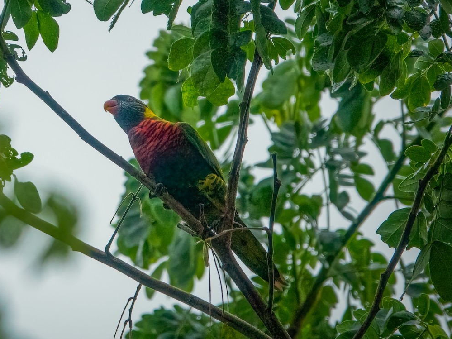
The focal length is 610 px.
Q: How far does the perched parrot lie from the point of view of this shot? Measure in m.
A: I'd say 0.650m.
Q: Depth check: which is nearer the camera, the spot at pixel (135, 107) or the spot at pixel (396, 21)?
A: I'd say the spot at pixel (396, 21).
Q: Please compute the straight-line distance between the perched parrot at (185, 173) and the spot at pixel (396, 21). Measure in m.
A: They're about 0.292m apart.
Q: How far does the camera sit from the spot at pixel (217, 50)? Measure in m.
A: Somewhere near 0.437m.
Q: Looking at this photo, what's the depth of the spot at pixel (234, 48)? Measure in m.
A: Roughly 0.439m from the viewpoint.
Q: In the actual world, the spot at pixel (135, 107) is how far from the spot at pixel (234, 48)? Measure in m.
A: About 0.331m apart.
